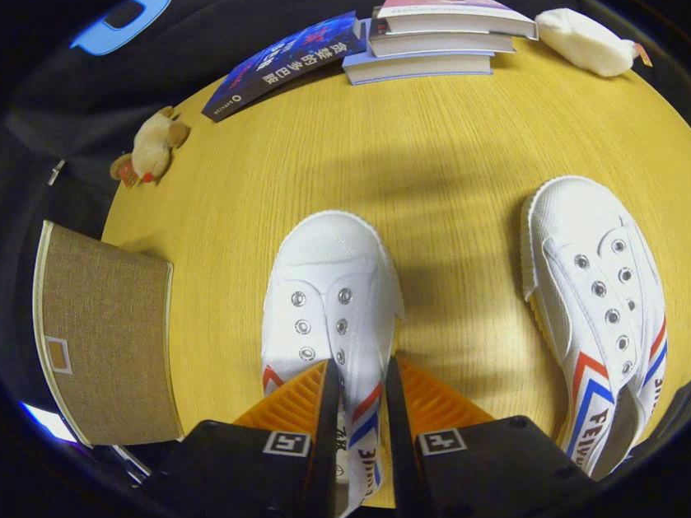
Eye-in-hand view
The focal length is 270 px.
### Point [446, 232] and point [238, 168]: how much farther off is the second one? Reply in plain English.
11.0 centimeters behind.

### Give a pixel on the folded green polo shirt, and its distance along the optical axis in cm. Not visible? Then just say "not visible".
not visible

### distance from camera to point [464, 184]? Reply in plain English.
Around 17.9 centimeters.

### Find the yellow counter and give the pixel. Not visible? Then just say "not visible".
[441, 147]

